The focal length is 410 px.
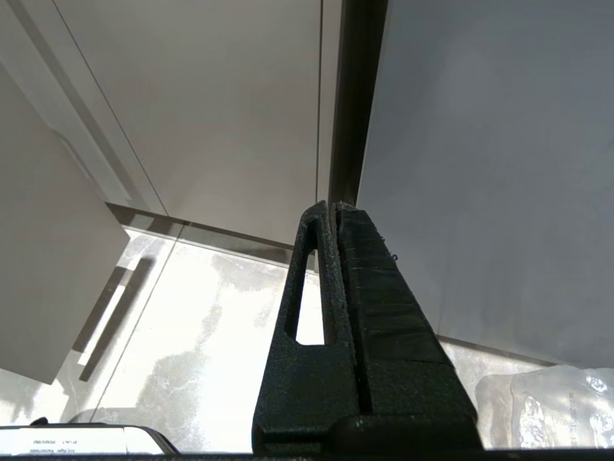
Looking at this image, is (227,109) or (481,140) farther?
(227,109)

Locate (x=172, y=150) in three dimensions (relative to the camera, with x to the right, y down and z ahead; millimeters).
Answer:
(-219, -130, 664)

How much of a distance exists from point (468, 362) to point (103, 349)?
745 millimetres

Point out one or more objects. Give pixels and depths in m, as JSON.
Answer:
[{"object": "glossy pale floor tiles", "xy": [197, 319], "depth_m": 0.850}]

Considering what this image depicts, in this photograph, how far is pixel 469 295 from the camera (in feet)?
2.076

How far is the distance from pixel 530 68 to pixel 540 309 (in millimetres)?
417

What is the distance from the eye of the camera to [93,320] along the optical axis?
0.862 meters

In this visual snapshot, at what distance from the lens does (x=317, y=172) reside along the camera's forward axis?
0.636 metres

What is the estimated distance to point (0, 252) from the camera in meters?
0.581

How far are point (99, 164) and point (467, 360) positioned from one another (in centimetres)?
81.9

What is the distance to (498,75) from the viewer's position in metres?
0.311

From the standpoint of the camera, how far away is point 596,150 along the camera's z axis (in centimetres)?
34.0

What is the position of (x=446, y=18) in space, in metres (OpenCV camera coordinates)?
(0.097, -0.148, 0.288)

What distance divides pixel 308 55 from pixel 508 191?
255 mm

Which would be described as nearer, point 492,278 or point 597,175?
point 597,175

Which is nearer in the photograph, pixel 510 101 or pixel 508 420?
pixel 510 101

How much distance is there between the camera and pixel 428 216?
489mm

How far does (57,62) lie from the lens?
0.551 metres
